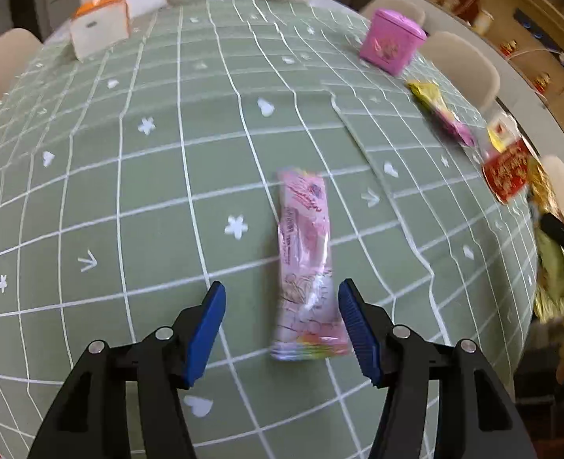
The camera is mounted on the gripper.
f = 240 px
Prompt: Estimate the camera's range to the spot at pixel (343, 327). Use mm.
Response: Maybe 121 millimetres.

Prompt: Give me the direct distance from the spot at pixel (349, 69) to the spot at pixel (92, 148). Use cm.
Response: About 31.0 centimetres apart.

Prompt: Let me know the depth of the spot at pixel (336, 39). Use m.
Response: 0.311 metres or so.

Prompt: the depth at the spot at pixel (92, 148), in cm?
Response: I'd say 14.5 centimetres.

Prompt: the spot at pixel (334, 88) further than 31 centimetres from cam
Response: no

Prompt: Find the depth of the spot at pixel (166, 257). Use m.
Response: The camera is 0.129 metres from the spot at pixel (166, 257).

